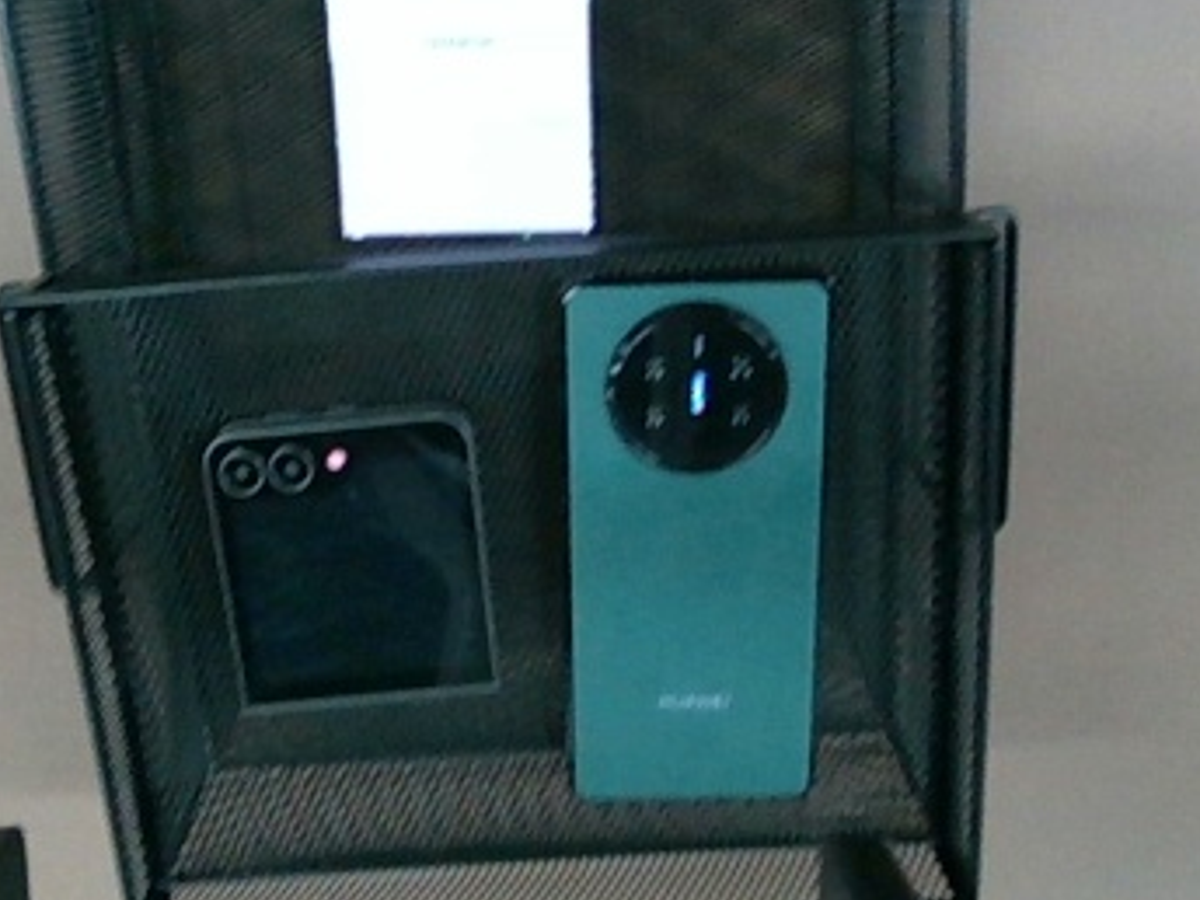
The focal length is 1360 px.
<question>The small black phone — how wide is it in reality?
a) 6.7 in b) 10.3 in c) 2.8 in d) 4.3 in</question>
<answer>c</answer>
